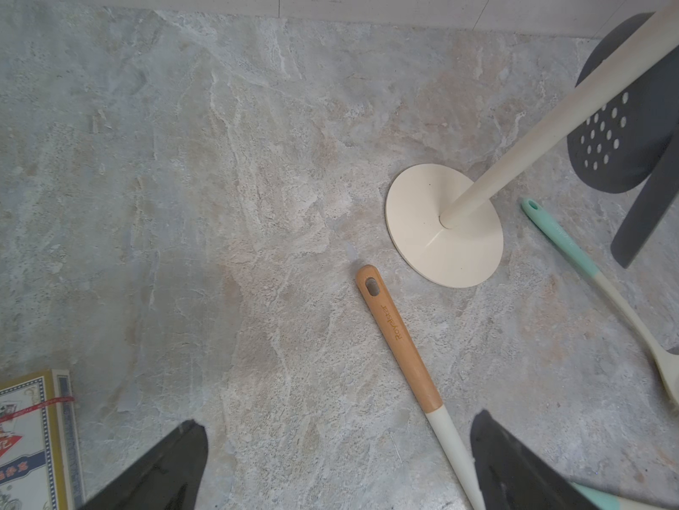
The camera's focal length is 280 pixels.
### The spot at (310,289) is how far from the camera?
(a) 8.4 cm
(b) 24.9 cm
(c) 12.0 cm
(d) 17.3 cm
b

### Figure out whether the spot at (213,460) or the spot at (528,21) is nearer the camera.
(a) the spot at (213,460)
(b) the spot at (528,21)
a

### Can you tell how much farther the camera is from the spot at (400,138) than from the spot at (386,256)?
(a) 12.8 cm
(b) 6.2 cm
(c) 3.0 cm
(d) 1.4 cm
b

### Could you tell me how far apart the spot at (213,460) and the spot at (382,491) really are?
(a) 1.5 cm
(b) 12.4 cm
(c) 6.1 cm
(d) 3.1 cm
b

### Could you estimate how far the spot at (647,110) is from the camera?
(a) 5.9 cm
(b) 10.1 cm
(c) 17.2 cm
c

